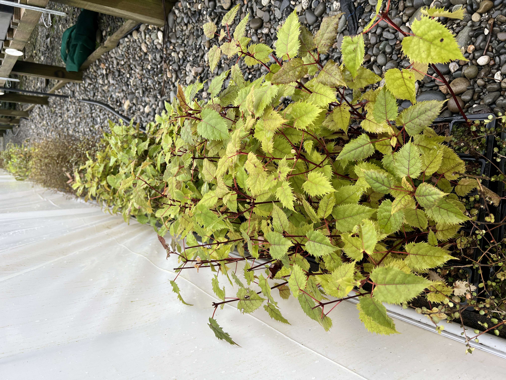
A straight line from the wooden beam at (45, 71) to the green fabric cloth at (79, 40) would be 0.45 m long.
Of the green fabric cloth at (79, 40) and the black plastic plant tray at (462, 120), the camera is closer to the black plastic plant tray.
